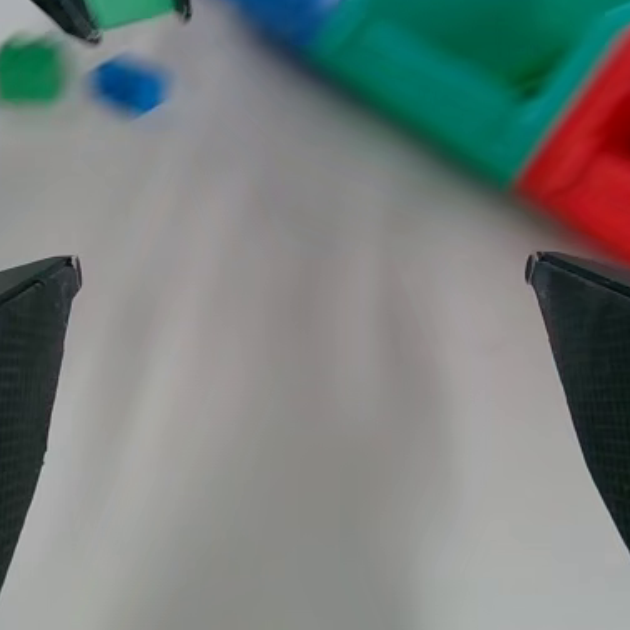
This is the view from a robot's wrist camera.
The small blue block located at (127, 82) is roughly 3.5 cm across.
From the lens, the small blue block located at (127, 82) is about 30.4 cm away.
